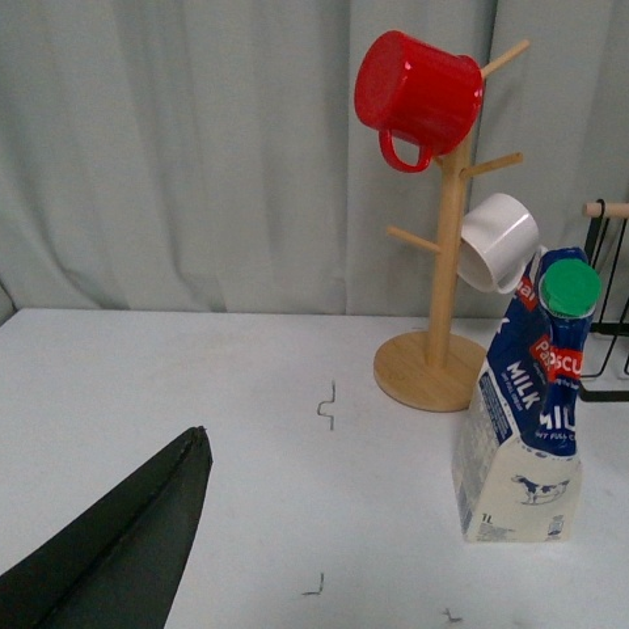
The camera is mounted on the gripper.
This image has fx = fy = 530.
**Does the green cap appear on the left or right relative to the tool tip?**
right

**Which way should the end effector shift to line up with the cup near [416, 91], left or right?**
right

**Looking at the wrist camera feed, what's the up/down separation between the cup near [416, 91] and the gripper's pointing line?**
0.029 m up

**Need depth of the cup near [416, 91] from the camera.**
0.350 m

